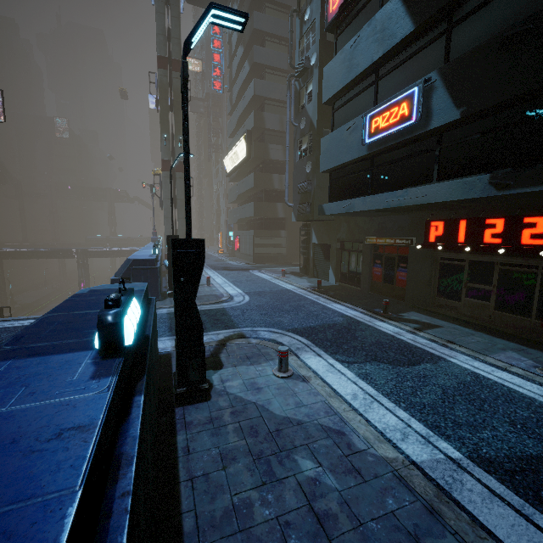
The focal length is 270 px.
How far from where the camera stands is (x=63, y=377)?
6.93 ft

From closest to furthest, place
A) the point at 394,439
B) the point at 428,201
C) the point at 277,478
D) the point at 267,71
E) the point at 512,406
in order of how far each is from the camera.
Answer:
1. the point at 277,478
2. the point at 394,439
3. the point at 512,406
4. the point at 428,201
5. the point at 267,71

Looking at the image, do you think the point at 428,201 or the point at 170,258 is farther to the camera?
the point at 170,258

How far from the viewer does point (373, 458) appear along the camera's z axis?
3846 mm

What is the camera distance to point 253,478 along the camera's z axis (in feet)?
11.5

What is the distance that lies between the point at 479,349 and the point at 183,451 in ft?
25.9

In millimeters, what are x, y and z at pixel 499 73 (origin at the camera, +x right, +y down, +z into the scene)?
(4992, -4341, 5949)

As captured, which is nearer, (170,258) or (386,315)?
(386,315)

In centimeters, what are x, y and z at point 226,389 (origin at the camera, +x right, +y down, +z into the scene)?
(-91, 239, 553)

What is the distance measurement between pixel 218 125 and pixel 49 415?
67.0m

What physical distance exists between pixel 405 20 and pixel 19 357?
1185 centimetres

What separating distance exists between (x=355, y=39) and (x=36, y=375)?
43.8 ft

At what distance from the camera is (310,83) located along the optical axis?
53.6ft

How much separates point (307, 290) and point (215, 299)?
5319 millimetres

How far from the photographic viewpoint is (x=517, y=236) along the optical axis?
26.3 ft

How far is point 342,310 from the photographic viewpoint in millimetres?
11328

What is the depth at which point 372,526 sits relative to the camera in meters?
2.95

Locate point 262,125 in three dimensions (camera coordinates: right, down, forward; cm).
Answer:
(-92, -1501, 2802)

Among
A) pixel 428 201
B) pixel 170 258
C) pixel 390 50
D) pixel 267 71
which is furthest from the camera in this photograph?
pixel 267 71

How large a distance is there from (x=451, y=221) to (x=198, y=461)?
10655 mm

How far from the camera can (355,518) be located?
9.93 ft

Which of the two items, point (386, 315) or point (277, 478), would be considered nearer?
point (277, 478)

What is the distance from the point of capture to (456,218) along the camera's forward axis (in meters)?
9.66
